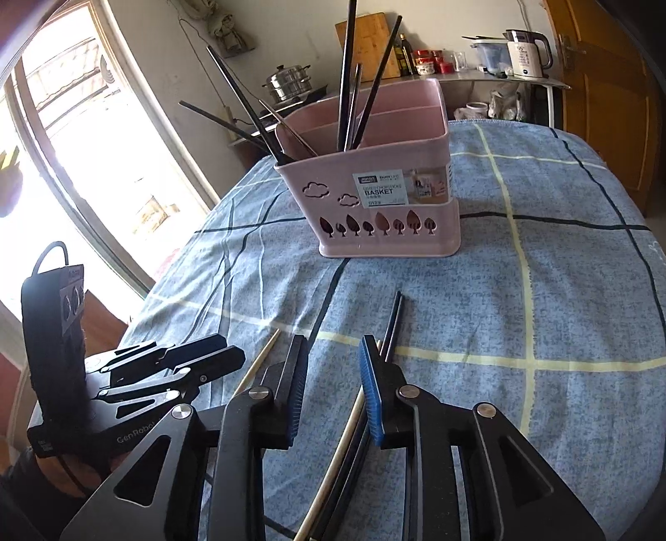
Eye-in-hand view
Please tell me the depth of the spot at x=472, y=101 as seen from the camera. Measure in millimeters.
roughly 1051 mm
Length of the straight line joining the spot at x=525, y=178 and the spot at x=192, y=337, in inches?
roughly 17.7 in
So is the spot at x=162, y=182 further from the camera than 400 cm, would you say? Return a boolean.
false
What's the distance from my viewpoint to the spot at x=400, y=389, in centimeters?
roughly 8.0 cm
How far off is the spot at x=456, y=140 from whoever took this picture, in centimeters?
roughly 34.5 cm
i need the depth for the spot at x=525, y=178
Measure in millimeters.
roughly 233 mm
